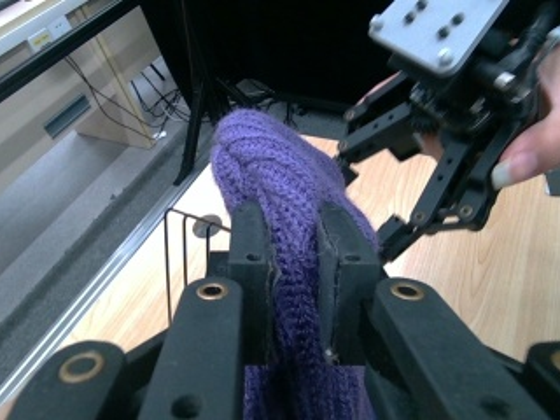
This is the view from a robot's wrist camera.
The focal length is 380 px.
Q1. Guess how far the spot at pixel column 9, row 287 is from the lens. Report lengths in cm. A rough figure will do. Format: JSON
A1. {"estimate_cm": 134}

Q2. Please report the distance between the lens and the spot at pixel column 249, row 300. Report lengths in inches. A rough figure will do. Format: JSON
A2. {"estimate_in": 3}

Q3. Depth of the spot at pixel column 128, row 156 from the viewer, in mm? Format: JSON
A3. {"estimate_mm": 1743}

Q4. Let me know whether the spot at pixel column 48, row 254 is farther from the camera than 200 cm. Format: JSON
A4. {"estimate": false}

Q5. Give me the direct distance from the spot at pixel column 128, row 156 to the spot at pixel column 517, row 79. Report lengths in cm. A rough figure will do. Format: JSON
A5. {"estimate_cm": 177}

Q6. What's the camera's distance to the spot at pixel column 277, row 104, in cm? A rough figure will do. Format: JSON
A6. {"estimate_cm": 186}

